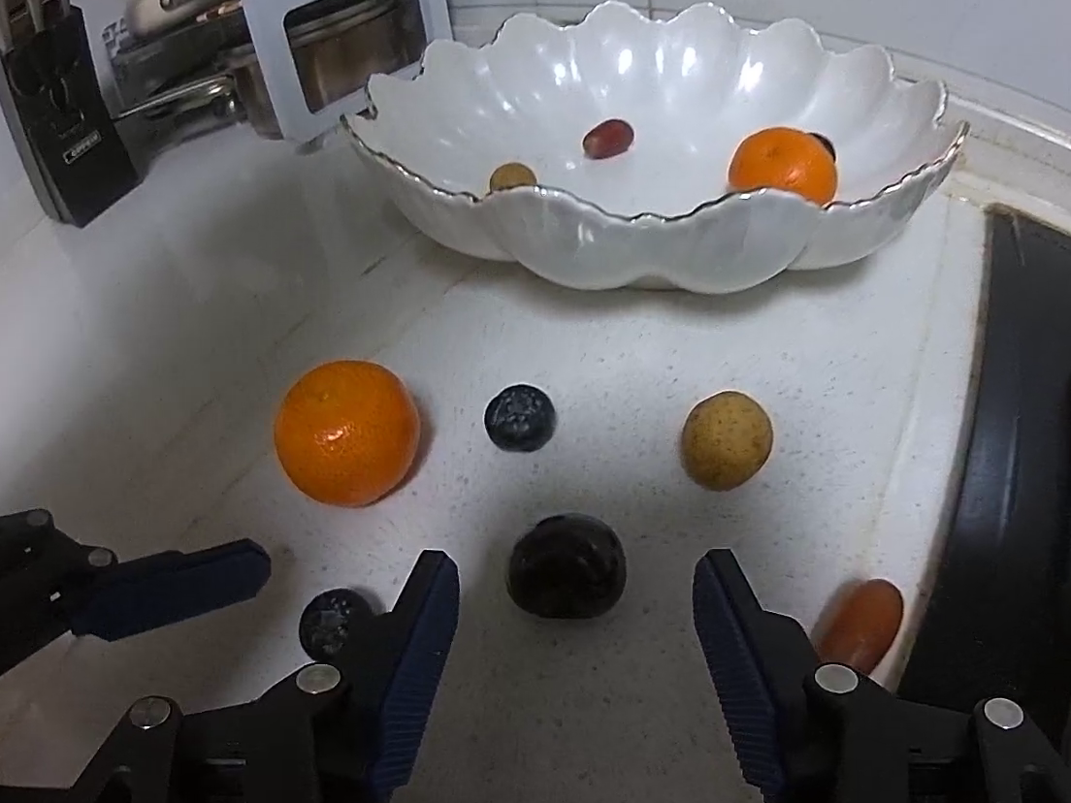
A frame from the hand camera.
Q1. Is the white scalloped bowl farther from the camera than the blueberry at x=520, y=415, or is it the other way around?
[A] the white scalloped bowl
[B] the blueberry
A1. [A]

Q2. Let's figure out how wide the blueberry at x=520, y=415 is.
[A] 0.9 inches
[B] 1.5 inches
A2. [A]

